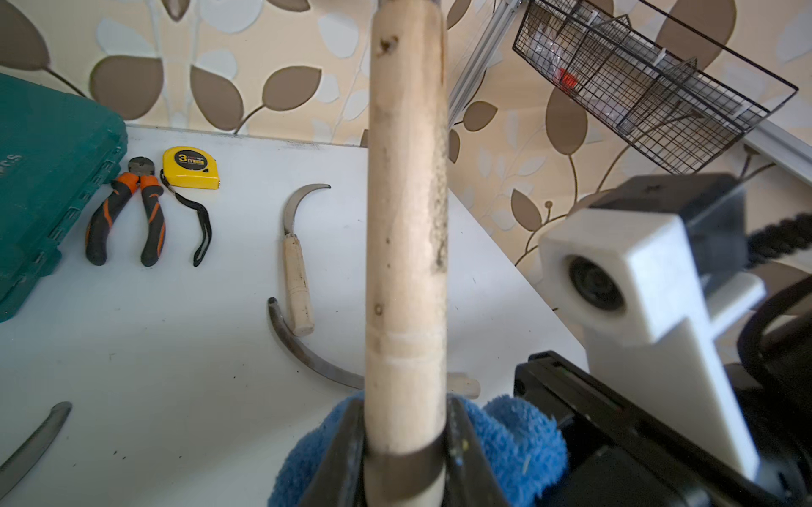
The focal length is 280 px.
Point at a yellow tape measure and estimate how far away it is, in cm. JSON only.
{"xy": [190, 166], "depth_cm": 36.1}
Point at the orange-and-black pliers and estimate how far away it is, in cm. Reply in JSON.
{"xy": [142, 167], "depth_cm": 33.8}
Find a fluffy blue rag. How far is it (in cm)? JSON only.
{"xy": [522, 444], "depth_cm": 9.5}
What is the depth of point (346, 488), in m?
0.062
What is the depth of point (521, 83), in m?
0.667
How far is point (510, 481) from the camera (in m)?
0.089
